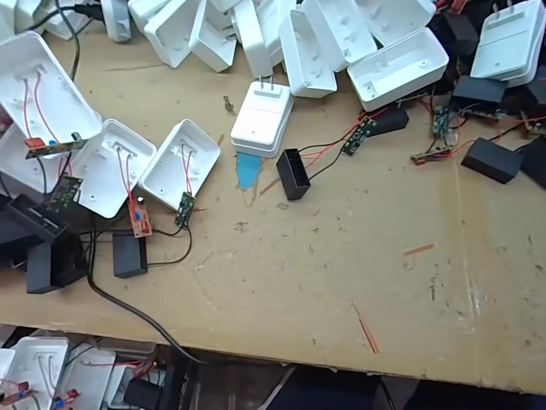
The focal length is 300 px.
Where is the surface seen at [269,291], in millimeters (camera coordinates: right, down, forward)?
(-4, 89, 303)

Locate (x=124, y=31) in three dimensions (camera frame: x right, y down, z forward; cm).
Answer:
(-21.2, -24.5, 44.0)

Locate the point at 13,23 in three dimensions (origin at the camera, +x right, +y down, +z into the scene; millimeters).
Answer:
(-360, -250, 425)

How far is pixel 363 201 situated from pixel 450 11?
0.796 ft

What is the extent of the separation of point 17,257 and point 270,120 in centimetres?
30.6

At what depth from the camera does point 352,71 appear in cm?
35.9

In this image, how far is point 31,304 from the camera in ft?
1.026

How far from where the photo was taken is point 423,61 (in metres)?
0.351

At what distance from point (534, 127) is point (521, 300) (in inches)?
7.59

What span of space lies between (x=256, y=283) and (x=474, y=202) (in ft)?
0.802

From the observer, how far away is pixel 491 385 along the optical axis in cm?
25.8

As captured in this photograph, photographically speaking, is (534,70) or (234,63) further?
(234,63)

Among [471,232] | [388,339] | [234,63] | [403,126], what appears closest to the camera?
[388,339]

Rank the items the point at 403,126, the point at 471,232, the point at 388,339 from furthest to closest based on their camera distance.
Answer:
the point at 403,126 > the point at 471,232 > the point at 388,339

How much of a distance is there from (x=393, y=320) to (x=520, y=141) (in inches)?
10.00

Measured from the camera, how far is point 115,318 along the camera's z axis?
0.991 ft

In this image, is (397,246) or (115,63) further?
(115,63)

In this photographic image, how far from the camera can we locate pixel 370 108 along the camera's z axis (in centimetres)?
35.3

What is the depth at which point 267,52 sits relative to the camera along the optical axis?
0.380 meters

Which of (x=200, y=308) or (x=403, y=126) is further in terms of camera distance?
(x=403, y=126)

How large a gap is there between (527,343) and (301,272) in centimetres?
21.0

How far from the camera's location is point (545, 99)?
325 mm

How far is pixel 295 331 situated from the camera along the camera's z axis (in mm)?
286
